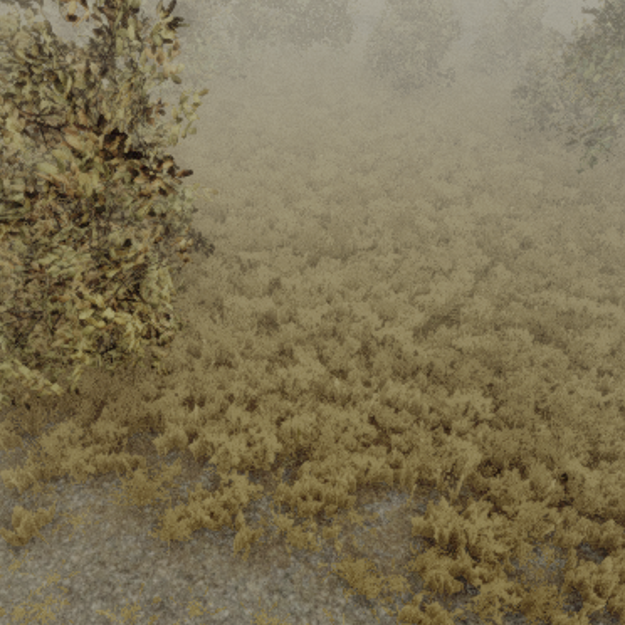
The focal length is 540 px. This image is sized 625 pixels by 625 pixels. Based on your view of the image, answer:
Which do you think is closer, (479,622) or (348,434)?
(479,622)

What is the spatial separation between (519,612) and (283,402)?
12.6 ft

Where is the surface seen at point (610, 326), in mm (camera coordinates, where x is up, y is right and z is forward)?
(-304, 5478, 10621)

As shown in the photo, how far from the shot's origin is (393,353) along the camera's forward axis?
30.3 feet

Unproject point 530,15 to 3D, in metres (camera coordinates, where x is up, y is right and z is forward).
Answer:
(12.12, 8.77, 23.68)

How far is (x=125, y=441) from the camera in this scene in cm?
682

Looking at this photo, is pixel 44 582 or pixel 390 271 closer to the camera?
pixel 44 582

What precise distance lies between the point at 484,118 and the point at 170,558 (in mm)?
18665

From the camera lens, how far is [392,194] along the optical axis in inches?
565

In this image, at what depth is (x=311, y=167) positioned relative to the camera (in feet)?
49.9

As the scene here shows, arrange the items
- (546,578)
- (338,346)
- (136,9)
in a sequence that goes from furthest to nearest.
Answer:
1. (338,346)
2. (546,578)
3. (136,9)

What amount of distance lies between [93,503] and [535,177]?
49.3 feet

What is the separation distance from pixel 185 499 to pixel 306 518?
1.52 meters

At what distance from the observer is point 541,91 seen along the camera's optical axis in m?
18.0

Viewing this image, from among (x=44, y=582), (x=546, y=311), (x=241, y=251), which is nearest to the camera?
(x=44, y=582)

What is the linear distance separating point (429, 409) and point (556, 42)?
15427 mm

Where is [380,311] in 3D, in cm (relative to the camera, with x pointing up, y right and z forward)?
(-1, 120, 1010)

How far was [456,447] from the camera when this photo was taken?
25.3 ft

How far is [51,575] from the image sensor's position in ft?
18.1

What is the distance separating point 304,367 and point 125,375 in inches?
110

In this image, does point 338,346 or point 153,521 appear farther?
point 338,346

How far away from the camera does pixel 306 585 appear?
588cm

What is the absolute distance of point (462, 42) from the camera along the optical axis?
102ft
